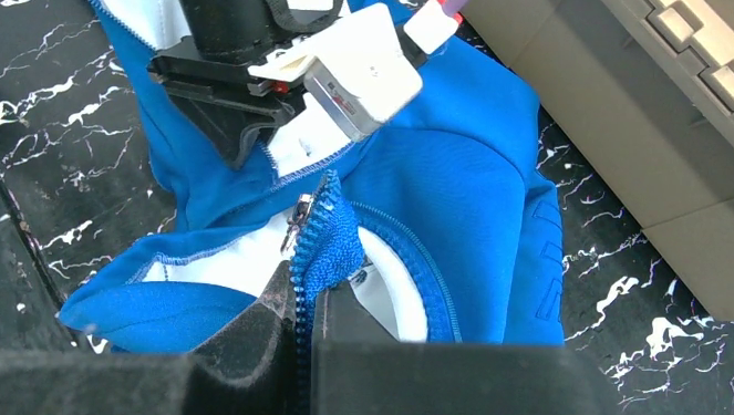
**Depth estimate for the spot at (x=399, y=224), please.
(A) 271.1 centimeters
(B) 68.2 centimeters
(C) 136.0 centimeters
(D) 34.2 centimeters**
D

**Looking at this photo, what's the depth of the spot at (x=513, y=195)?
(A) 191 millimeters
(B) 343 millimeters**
B

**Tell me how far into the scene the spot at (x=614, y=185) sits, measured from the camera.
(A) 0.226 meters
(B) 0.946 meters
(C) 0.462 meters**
C

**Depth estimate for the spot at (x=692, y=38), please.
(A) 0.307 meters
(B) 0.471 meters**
A

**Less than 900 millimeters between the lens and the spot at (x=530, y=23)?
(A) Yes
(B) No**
A

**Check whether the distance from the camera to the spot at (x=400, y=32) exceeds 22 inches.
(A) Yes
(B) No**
B

